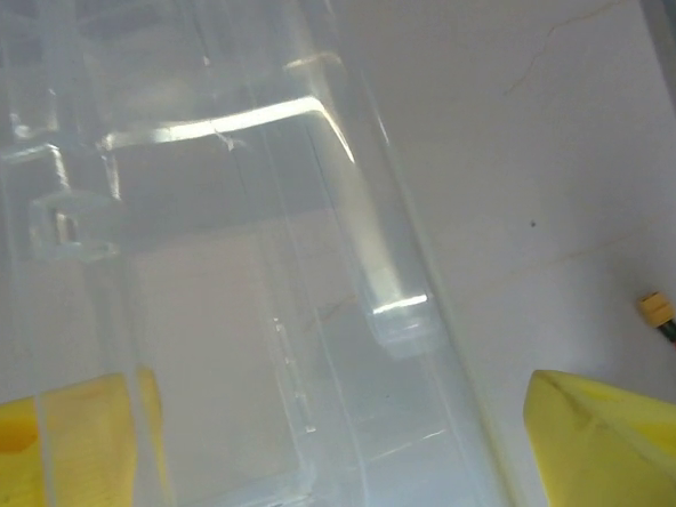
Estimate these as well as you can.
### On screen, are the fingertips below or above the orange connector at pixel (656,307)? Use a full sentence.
The fingertips appear below the orange connector at pixel (656,307) in the picture.

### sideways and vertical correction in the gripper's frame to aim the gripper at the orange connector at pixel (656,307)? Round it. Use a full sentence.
The in-plane displacement from the gripper axis to the orange connector at pixel (656,307) amounts to 19 cm to the right and 9 cm down.

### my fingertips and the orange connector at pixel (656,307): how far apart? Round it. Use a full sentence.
From the end effector fingertips to the orange connector at pixel (656,307) it is 25 cm.

